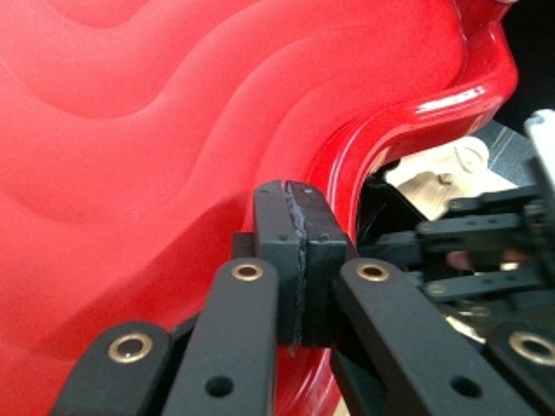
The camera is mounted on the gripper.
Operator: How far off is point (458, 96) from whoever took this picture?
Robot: 0.151 meters
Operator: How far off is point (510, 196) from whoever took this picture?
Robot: 0.223 meters
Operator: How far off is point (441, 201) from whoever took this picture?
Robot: 0.544 meters
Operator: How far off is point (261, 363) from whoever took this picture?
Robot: 0.053 meters
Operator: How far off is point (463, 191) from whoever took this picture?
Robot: 0.560 meters
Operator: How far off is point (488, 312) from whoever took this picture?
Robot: 0.191 meters
